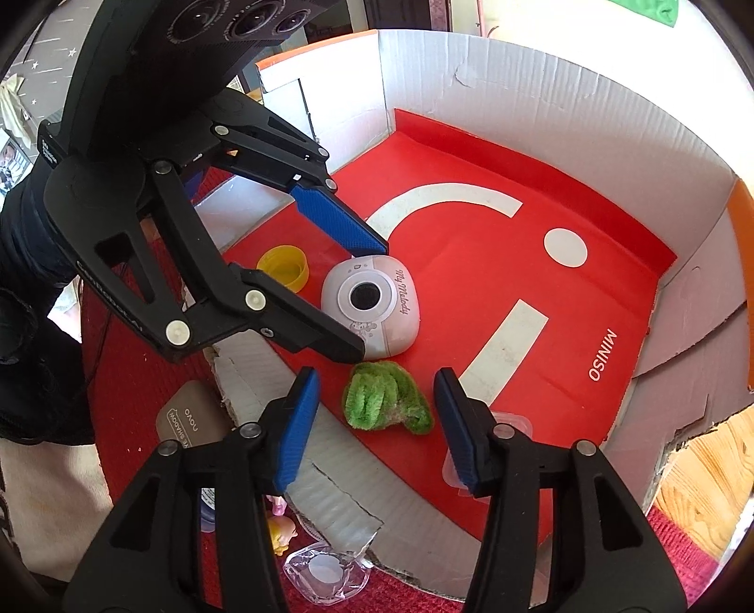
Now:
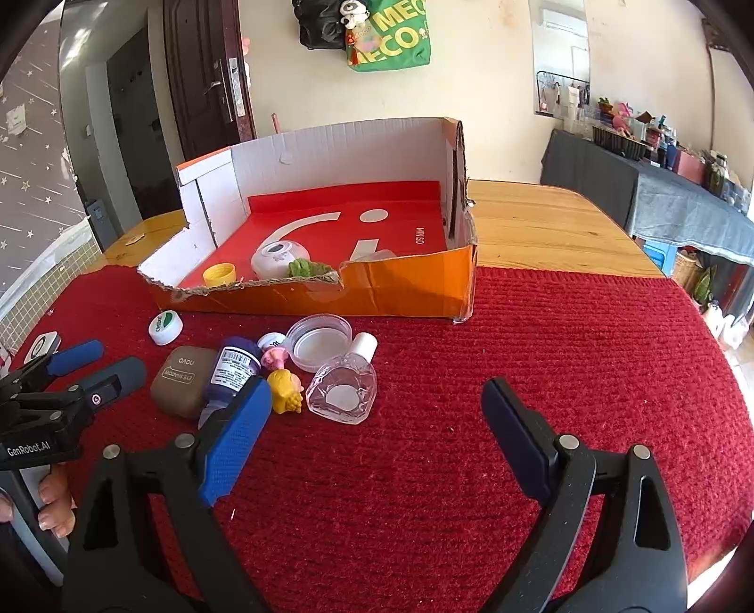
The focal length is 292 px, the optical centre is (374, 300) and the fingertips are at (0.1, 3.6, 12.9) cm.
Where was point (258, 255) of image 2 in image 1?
[334, 296]
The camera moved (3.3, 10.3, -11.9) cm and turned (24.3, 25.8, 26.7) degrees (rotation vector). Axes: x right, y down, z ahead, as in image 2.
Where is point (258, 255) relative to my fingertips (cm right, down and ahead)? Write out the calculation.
Same point in image 1: (334, 296)
Lens distortion: small
With the camera's turn undone = (334, 296) rotated by (-24.3, -25.8, -26.7) degrees = (208, 500)
Parallax in y = 500 - 255 = 245 px
Pixels from centre = 500 - 300 = 200 px
Depth = (focal length * move down - pixels from centre * move ahead) / parallax = (292 * 10.3 - 200 * (-11.9)) / 245 = (3007.6 - (-2380)) / 245 = 5387.6 / 245 = 22.0 cm
Right of the camera: about -9.4 cm
Down from the camera: about -3.6 cm
Offset = (right, down, depth) - fingertips = (-9.4, -3.6, 22.0) - (0.1, 3.6, 12.9) = (-9.5, -7.2, 9.1) cm
Between the fingers? no
